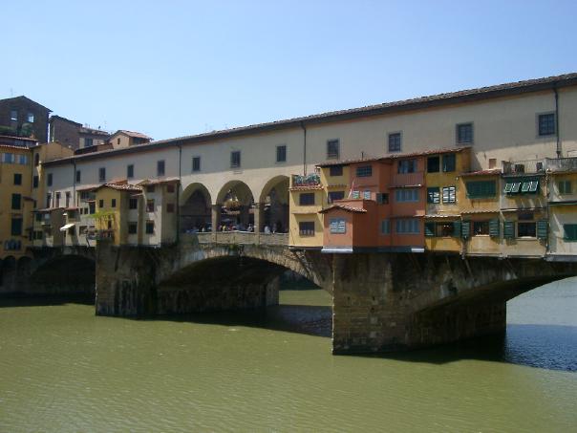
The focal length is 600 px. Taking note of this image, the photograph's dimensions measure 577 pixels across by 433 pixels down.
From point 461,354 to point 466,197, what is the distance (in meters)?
9.81

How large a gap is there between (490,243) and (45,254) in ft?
158

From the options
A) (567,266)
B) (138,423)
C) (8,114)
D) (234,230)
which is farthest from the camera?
(8,114)

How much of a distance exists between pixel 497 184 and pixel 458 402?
10400 millimetres

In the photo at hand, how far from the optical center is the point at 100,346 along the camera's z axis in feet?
120

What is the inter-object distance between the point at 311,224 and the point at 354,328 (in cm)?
664

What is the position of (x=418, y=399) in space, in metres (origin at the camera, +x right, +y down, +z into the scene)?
(5.51, 7.71, 25.33)

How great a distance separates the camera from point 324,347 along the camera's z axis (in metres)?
35.8

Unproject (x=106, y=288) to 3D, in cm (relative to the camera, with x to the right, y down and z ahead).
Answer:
(-1491, 587, 4909)

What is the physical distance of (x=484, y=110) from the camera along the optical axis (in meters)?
30.3

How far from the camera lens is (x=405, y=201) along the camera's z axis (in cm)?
3189

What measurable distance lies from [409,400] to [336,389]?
3.31m

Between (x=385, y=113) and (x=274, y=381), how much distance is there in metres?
15.9

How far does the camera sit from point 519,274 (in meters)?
28.7

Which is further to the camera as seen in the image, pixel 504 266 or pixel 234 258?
pixel 234 258

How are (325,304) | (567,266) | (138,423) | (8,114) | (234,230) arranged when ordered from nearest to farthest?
(138,423) < (567,266) < (234,230) < (325,304) < (8,114)

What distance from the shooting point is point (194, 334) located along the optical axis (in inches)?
1636

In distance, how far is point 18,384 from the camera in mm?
27969

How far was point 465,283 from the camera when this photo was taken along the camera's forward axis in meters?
30.6

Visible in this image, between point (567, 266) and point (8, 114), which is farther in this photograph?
point (8, 114)

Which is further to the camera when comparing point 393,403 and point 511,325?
point 511,325

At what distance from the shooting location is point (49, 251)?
201ft

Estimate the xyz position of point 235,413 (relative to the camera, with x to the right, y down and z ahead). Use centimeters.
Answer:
(-212, 786, 2392)
